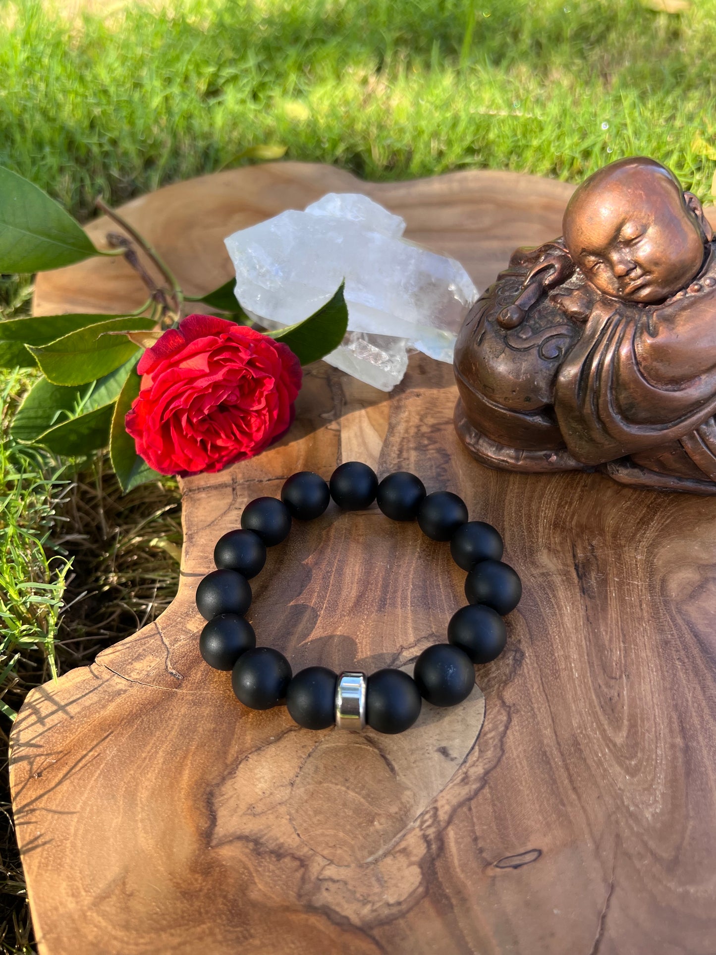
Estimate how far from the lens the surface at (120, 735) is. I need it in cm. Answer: That's 27.8 centimetres.
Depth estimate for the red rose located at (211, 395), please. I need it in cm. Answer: It's roughly 30.2 centimetres from the lens.
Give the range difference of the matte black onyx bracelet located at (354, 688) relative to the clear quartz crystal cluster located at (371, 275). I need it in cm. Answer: Something like -9.8 centimetres.
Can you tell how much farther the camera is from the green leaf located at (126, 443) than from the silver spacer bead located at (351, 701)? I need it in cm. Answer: By about 5.6 centimetres.
